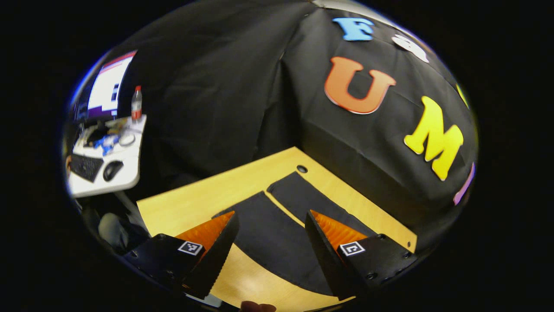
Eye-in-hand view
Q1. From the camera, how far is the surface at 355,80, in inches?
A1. It's 18.5 in away.

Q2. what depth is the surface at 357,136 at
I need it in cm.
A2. It's roughly 55.4 cm from the lens.

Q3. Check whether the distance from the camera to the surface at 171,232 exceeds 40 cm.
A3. no

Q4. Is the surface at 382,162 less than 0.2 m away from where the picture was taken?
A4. no

